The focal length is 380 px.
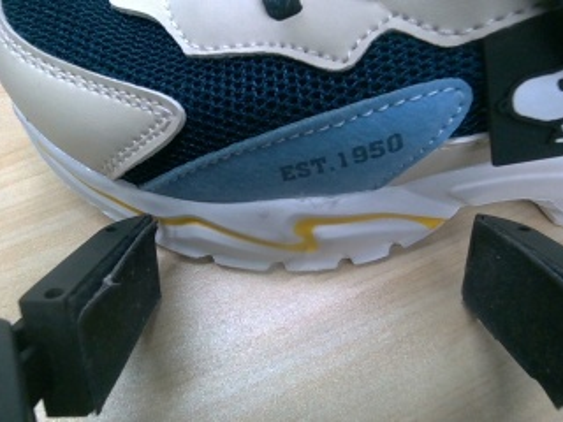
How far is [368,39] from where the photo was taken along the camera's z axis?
6.9cm

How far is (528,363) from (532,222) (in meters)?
0.054

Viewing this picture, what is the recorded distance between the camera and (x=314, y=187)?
3.24 inches

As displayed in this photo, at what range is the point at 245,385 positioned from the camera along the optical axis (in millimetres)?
91

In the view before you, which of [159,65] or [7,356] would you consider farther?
[159,65]

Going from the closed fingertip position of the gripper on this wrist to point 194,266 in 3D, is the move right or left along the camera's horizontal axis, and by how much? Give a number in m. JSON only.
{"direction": "left", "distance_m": 0.032}

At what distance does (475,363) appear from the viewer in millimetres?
95

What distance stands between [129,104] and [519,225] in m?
0.085

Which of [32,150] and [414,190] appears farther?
[32,150]

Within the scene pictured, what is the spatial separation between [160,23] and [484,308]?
93 millimetres

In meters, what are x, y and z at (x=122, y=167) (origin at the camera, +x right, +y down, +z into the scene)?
(-0.036, -0.010, 0.085)

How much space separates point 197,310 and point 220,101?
5.4 cm

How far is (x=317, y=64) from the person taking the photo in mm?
71

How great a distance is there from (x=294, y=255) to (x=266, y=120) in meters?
0.038

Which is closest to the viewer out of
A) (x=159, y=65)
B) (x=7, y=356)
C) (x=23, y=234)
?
(x=7, y=356)

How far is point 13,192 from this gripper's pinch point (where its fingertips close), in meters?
0.090

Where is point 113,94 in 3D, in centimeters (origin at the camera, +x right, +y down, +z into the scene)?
(-3.4, -2.4, 7.7)

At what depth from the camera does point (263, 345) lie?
9.5 centimetres

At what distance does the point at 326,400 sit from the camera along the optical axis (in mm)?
90

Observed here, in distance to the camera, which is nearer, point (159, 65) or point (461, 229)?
point (159, 65)

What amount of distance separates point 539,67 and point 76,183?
0.104m

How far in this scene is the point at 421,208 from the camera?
0.093 metres

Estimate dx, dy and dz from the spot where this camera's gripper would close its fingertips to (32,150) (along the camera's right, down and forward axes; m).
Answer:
(-0.088, -0.027, 0.007)

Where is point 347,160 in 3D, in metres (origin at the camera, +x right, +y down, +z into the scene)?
(0.013, -0.010, 0.077)

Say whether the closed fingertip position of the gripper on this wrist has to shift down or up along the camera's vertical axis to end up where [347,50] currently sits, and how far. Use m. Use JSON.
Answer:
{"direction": "up", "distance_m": 0.037}

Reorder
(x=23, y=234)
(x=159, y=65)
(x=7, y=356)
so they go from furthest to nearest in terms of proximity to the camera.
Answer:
(x=23, y=234) → (x=159, y=65) → (x=7, y=356)

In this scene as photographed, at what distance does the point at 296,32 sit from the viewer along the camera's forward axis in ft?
0.233
